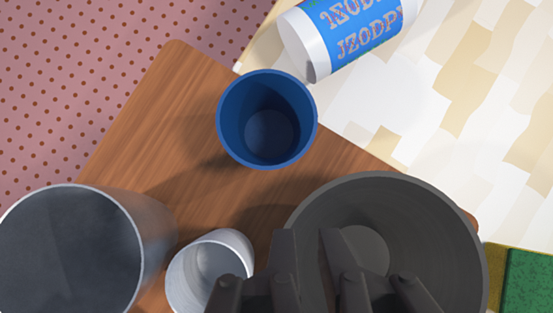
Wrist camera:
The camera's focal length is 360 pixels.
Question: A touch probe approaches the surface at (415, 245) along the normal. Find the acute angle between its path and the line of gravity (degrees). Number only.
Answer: 57

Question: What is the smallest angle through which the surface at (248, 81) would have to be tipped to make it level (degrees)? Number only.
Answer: 82

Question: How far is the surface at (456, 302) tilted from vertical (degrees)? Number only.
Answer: 29

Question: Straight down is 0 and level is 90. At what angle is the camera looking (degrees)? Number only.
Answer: 4

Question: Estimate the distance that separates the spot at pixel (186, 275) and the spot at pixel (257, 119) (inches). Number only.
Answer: 6

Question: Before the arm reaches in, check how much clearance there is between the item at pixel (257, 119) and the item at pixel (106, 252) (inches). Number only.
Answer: 3

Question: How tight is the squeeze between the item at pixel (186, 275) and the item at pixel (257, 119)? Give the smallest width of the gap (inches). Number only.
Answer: 2

